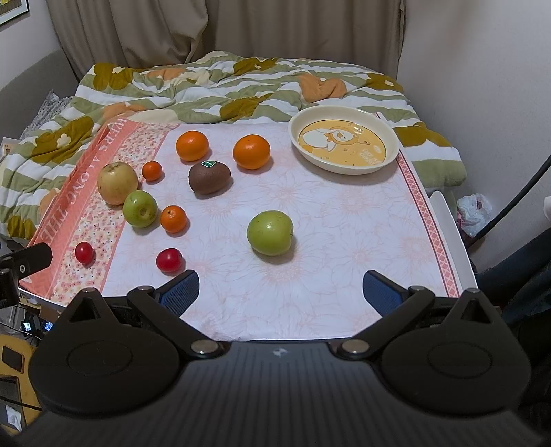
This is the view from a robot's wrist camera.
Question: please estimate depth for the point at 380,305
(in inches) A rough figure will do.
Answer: 4

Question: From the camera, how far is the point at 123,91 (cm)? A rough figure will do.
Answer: 93

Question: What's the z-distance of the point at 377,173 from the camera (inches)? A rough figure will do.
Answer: 16

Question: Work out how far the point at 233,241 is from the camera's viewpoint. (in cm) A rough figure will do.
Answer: 33

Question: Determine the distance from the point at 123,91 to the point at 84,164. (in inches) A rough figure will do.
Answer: 29

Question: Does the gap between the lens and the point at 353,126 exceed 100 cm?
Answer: No

